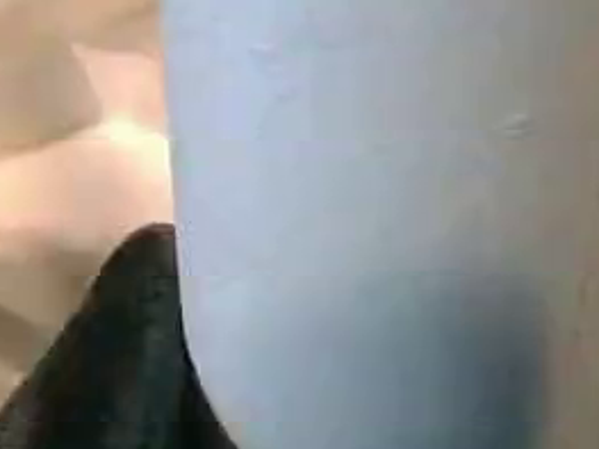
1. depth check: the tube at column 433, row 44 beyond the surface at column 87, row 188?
No.
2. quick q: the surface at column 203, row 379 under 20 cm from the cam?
Yes.
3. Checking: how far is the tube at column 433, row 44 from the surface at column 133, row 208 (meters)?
Straight line: 0.269 m.
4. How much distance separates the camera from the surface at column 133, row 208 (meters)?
The depth is 0.319 m.
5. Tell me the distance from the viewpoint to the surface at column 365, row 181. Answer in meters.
Roughly 0.063 m from the viewpoint.
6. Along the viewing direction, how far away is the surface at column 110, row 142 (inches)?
Close to 14.0 in.
